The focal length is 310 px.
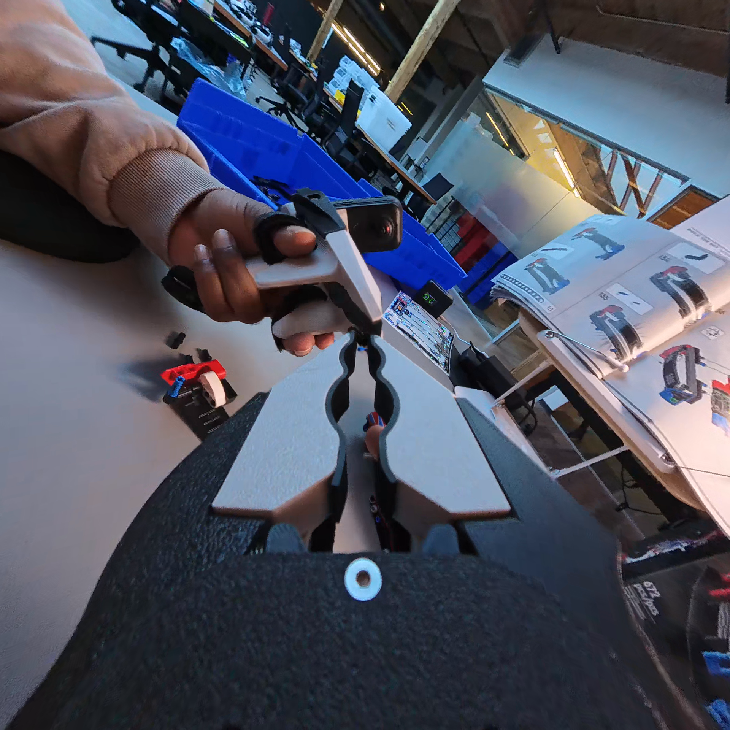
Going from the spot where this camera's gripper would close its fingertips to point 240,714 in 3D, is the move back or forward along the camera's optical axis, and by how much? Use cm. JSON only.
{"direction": "back", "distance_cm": 11.5}

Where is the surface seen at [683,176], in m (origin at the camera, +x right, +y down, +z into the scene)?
(3.151, -1.858, 3.027)

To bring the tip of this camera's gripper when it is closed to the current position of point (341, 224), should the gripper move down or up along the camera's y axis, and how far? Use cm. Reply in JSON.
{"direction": "up", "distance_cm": 6.8}

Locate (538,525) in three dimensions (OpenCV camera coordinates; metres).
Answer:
(0.034, 0.032, 0.061)

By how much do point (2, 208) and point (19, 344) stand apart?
10.5 centimetres

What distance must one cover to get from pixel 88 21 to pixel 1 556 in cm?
392.4

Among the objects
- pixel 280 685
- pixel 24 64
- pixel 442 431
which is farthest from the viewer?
pixel 24 64

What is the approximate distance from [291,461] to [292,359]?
0.249m

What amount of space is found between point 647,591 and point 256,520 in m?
0.577

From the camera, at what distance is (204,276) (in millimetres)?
194

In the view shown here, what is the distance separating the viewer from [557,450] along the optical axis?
2.965m

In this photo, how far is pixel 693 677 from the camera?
347 millimetres

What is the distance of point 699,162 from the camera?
295.0cm

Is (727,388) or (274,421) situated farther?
(727,388)

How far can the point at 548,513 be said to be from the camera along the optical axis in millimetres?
63

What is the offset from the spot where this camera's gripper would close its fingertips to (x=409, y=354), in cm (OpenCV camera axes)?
(7.4, -0.4, 35.5)

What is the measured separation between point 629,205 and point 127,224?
5270mm

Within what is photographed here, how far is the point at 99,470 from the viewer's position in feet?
0.529

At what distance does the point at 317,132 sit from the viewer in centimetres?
394.4

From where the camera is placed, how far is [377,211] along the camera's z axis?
0.862 ft

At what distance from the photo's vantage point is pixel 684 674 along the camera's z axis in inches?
13.87

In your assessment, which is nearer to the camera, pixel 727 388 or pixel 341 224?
pixel 341 224

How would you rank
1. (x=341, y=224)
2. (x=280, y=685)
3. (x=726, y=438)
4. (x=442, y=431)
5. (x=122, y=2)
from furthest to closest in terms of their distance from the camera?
1. (x=122, y=2)
2. (x=726, y=438)
3. (x=341, y=224)
4. (x=442, y=431)
5. (x=280, y=685)

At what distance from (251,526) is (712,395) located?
0.498 meters

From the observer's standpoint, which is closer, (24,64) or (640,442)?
(24,64)

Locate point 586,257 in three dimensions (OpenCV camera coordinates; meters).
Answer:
(0.323, -0.156, 0.446)

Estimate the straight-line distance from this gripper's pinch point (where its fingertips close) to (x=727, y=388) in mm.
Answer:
446
